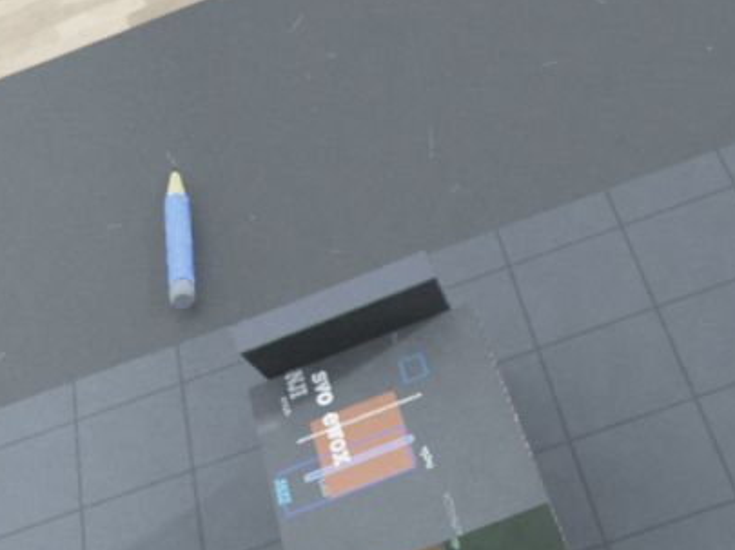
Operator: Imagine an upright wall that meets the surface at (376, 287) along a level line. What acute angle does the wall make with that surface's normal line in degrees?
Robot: 30°.
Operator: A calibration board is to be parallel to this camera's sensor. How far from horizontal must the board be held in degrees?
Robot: 47°.
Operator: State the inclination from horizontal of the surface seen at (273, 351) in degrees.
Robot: 62°.
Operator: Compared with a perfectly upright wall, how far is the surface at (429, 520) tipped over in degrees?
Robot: 90°.
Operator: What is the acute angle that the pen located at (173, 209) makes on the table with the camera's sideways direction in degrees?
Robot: 83°.
